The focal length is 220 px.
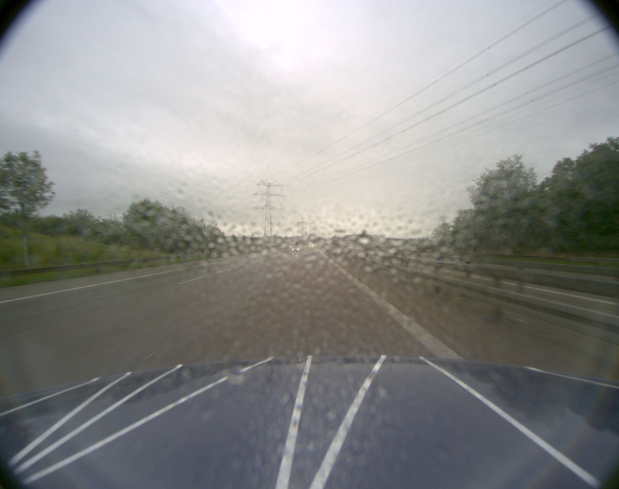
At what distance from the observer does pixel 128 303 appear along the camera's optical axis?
6.83m

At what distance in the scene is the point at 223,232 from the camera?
46450mm

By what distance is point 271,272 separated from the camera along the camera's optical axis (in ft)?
43.9

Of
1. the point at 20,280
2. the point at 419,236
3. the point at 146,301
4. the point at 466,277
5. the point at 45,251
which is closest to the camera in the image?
the point at 466,277

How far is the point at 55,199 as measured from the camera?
14226 mm

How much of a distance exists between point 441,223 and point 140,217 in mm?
56897

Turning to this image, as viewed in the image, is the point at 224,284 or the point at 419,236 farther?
the point at 419,236

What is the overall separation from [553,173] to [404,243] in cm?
3025

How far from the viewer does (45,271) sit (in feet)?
39.0

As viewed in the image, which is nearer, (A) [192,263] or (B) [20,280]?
(B) [20,280]

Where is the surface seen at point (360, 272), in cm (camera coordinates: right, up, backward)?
(289, -146, -1267)

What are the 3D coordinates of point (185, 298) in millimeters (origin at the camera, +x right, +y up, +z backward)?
(-4159, -1714, -7220)

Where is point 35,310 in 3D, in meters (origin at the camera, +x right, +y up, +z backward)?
(-7.98, -1.85, -6.31)

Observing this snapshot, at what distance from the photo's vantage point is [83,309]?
6378mm

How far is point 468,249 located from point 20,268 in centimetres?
4819

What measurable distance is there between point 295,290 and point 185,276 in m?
8.54

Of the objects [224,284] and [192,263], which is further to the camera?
[192,263]

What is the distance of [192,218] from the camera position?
1456 inches

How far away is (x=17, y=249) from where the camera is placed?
46.6 ft

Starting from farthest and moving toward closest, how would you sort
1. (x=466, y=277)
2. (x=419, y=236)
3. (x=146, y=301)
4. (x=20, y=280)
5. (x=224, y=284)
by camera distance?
(x=419, y=236)
(x=20, y=280)
(x=224, y=284)
(x=146, y=301)
(x=466, y=277)

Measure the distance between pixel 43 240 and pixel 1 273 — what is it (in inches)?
233

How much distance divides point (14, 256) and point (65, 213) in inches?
603

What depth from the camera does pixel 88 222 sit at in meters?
25.2
